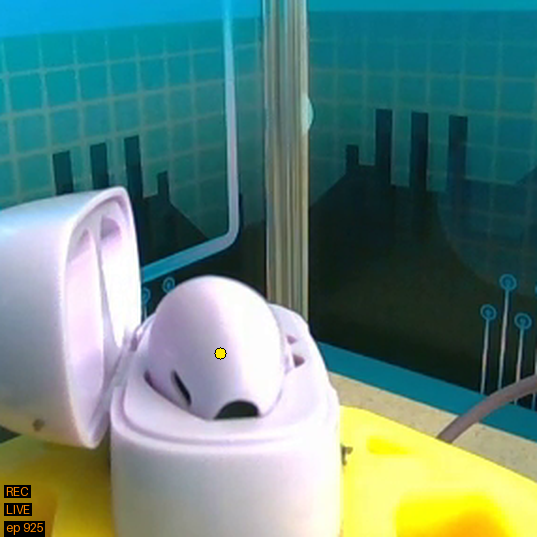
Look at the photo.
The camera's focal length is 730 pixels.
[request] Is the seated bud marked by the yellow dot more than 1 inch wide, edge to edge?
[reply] no
